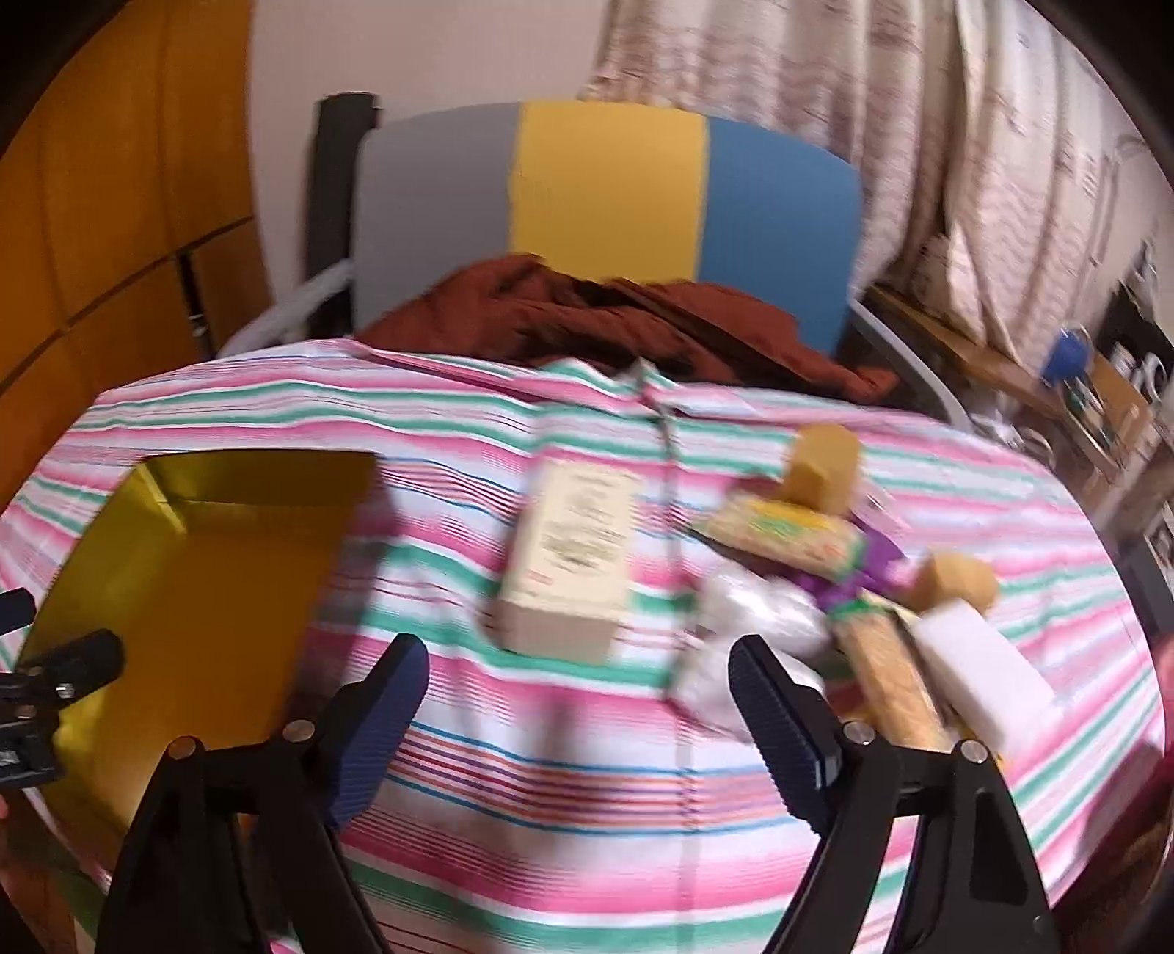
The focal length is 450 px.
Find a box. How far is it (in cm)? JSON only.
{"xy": [569, 577], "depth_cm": 19.4}
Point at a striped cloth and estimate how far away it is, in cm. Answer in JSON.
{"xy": [548, 809], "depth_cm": 16.4}
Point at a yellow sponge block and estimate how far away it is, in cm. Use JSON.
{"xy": [825, 459], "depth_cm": 25.2}
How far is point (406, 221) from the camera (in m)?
0.771
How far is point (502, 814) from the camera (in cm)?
16.2
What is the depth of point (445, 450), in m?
0.330
